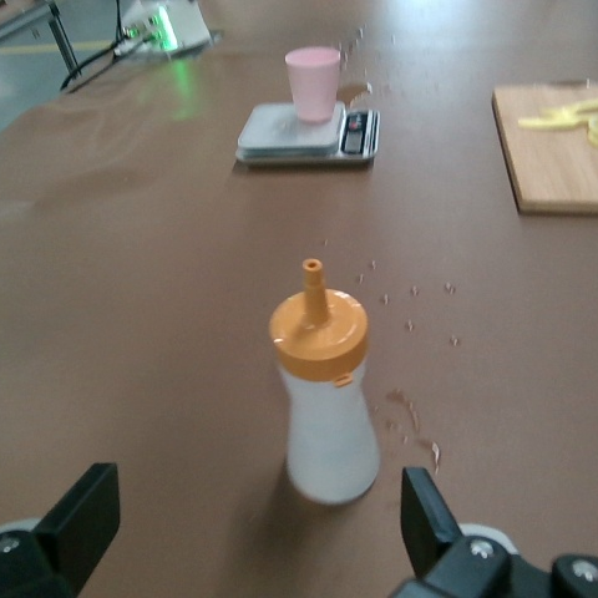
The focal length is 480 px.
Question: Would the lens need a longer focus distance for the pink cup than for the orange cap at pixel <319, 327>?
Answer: yes

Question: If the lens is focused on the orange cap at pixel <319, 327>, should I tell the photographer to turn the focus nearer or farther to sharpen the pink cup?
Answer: farther

